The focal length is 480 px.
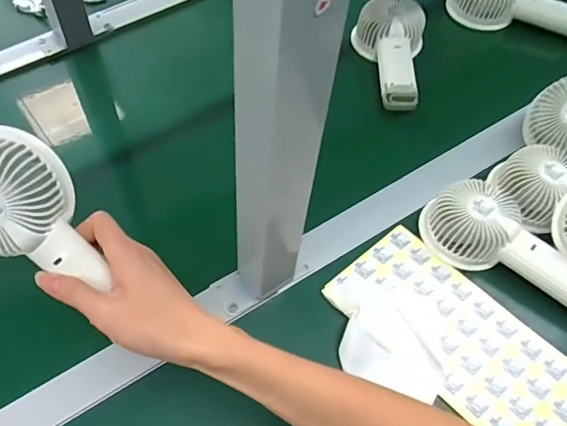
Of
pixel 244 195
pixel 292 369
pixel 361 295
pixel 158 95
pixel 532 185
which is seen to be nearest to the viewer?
pixel 292 369

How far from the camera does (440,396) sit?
40.9 cm

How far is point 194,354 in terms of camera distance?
1.055 ft

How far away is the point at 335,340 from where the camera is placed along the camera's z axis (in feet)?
1.42

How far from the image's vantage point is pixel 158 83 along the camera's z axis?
0.72 meters

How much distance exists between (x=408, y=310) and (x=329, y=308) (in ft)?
0.24

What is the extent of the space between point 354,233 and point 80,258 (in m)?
0.29

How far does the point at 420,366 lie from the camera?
1.379ft

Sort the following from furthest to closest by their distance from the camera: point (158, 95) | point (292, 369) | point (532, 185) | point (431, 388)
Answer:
1. point (158, 95)
2. point (532, 185)
3. point (431, 388)
4. point (292, 369)

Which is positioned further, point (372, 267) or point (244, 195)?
point (372, 267)

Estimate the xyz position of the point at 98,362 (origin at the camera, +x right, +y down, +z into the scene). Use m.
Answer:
(-0.161, 0.130, 0.388)

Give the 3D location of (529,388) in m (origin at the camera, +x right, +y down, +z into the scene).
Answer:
(0.212, 0.154, 0.417)

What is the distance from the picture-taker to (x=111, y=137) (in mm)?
756

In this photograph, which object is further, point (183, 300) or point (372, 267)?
point (372, 267)

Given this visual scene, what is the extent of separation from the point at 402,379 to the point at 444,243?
0.15m

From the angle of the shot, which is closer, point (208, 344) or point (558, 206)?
point (208, 344)

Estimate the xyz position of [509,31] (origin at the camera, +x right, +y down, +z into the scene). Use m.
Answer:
(0.339, -0.265, 0.830)

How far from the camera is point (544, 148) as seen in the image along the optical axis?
0.53 metres

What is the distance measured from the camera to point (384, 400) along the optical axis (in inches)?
12.57

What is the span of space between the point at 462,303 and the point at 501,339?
1.81 inches

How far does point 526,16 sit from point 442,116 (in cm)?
28.2

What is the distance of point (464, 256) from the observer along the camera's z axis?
48.3 cm

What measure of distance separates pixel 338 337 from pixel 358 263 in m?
0.09
